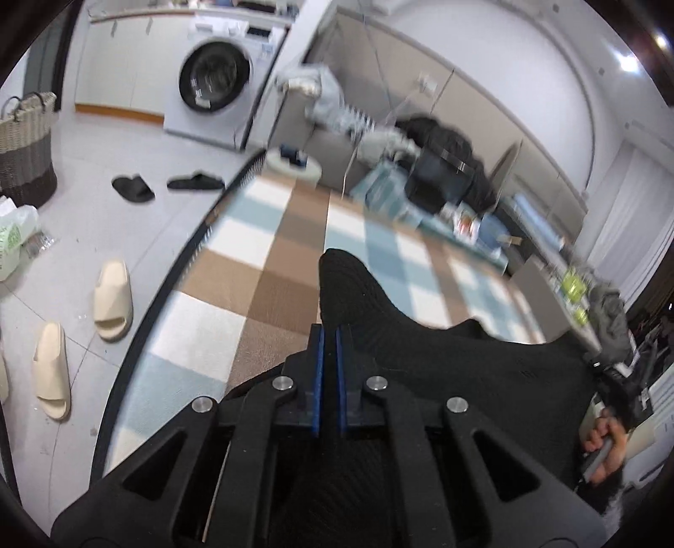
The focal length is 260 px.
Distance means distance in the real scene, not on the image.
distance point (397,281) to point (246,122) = 158.2 cm
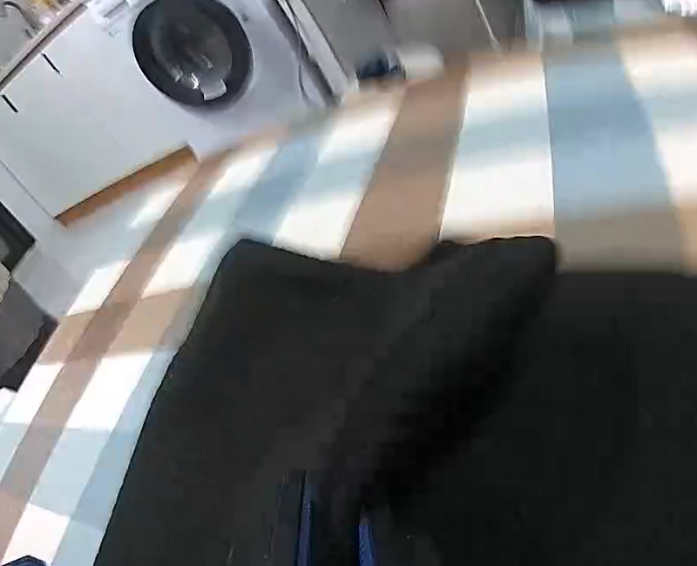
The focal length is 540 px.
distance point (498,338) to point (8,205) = 338.7 cm
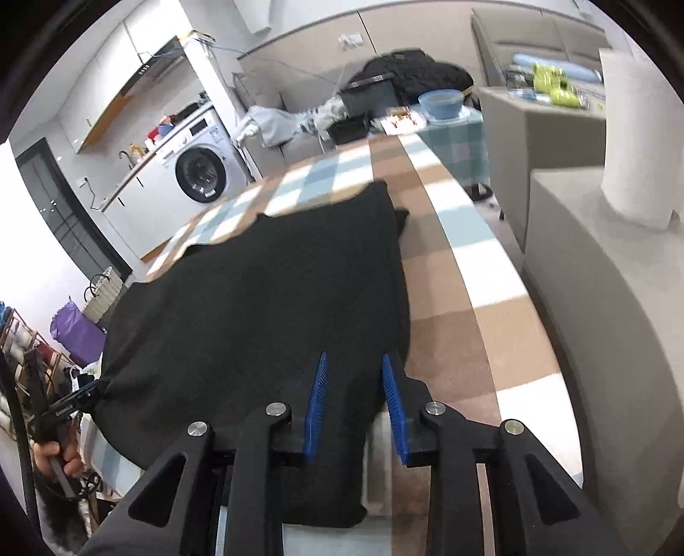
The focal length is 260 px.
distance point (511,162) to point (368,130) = 60.7 cm
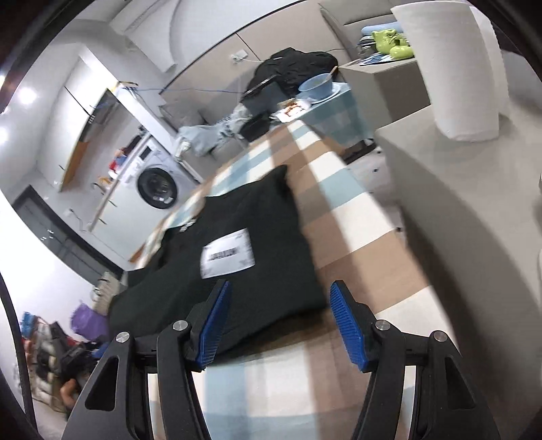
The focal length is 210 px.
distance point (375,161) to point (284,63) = 121.5 cm
